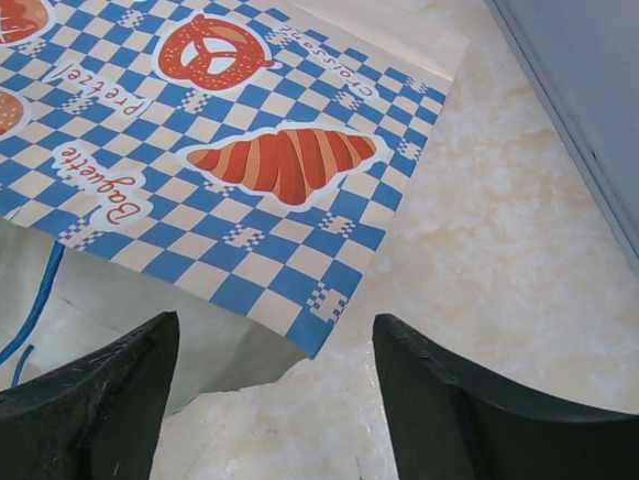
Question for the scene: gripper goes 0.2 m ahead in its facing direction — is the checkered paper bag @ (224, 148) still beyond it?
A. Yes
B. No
B

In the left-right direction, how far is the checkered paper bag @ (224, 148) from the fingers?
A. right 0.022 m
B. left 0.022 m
B

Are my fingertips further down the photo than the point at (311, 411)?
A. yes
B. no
B

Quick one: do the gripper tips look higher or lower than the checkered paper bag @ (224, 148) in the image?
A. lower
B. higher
A

